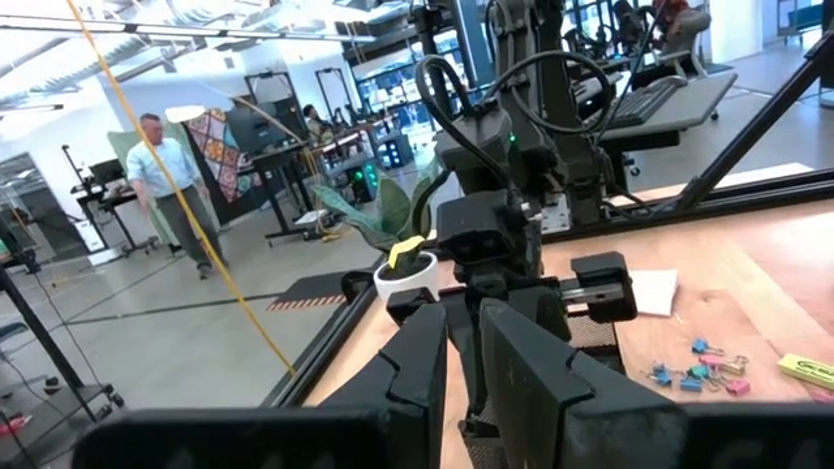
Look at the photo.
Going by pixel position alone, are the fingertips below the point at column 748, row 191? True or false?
true

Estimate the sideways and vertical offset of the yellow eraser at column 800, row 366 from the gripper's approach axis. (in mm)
right by 303 and down by 161

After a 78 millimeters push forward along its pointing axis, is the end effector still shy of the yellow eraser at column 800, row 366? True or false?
true

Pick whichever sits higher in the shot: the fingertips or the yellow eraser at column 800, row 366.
the fingertips

